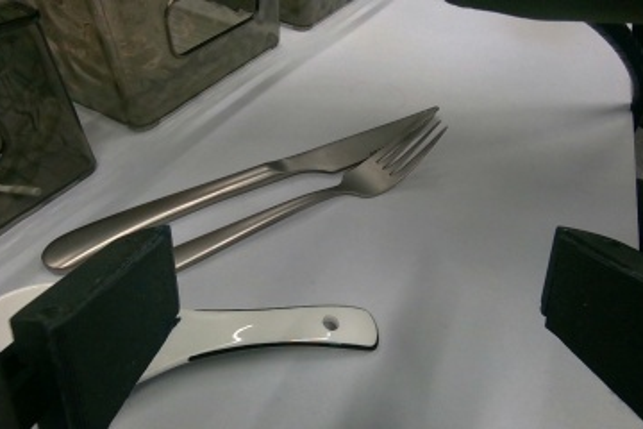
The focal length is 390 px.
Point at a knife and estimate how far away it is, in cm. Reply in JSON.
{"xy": [334, 156], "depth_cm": 21.9}
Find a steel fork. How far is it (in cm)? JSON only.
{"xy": [392, 163], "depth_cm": 22.2}
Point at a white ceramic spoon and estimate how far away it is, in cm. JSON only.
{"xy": [209, 333], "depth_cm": 14.6}
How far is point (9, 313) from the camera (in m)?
0.134
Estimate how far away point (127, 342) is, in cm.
7.1
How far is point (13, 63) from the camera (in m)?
0.149
